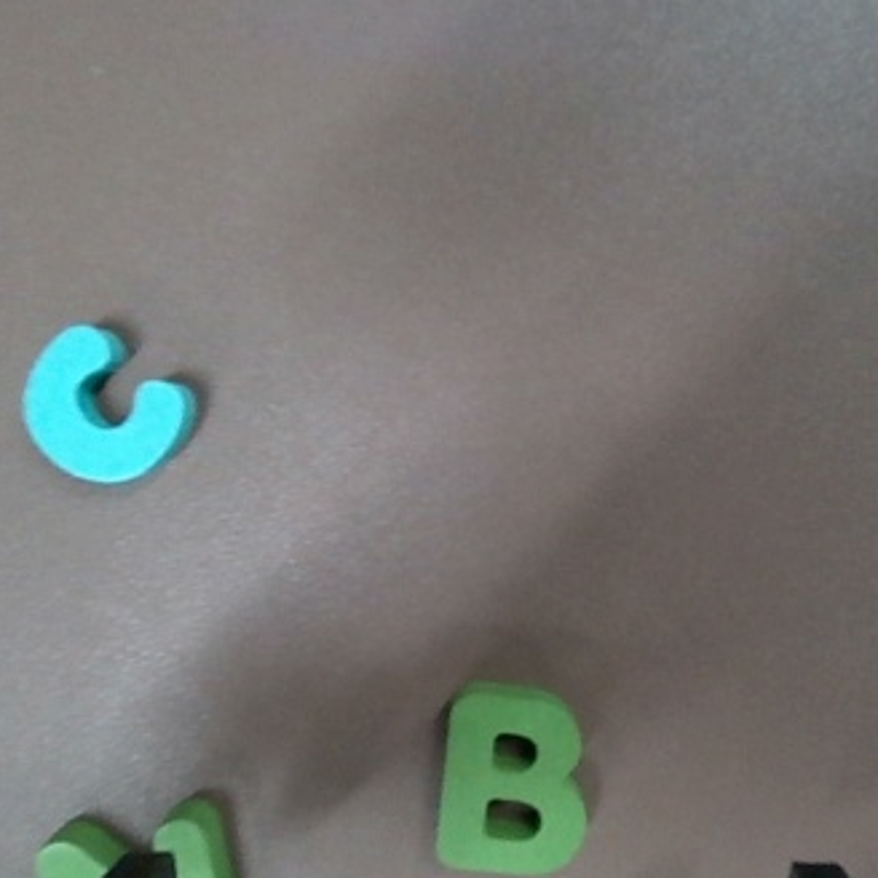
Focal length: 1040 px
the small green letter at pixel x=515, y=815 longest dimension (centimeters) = 3
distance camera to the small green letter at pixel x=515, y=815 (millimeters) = 181
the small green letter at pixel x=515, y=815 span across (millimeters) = 22
